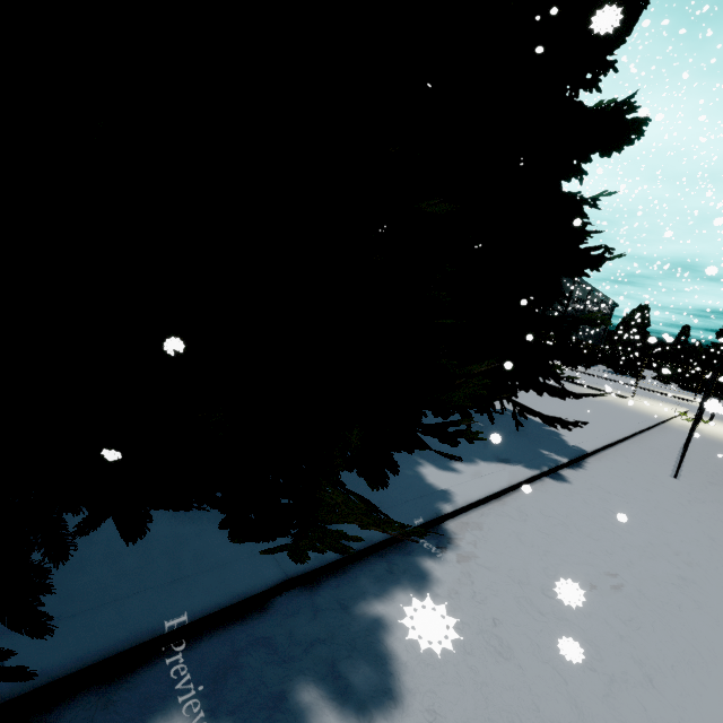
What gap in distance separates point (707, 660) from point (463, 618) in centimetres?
248

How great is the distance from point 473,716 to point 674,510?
6798 millimetres

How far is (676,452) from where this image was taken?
11750 mm

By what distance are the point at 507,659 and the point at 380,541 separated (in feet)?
4.49

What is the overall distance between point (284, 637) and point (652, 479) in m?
9.21

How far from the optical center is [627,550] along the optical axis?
16.0ft

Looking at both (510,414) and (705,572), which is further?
(510,414)

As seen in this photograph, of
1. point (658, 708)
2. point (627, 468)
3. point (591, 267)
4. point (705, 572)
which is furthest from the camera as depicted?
point (627, 468)

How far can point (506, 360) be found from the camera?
7703 mm

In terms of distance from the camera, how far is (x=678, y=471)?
8742 millimetres

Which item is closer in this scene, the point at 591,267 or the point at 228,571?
the point at 228,571

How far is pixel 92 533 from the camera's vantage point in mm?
2914

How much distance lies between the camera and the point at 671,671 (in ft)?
10.2

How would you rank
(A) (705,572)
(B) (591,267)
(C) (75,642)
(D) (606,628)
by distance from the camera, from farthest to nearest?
(B) (591,267) > (A) (705,572) > (D) (606,628) > (C) (75,642)

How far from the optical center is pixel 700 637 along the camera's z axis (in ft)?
12.0

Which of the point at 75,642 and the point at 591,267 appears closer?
the point at 75,642

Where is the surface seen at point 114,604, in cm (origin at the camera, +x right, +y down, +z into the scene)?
(-160, 158, 234)

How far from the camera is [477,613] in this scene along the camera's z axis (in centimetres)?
318

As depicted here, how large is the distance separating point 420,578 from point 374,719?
4.44 ft

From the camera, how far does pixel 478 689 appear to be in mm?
2520

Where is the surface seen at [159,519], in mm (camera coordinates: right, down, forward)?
(-1802, 1408, 3230)

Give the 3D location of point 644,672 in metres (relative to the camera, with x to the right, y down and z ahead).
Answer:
(2.35, 2.58, 3.00)

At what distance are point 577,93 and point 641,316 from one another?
83.7m
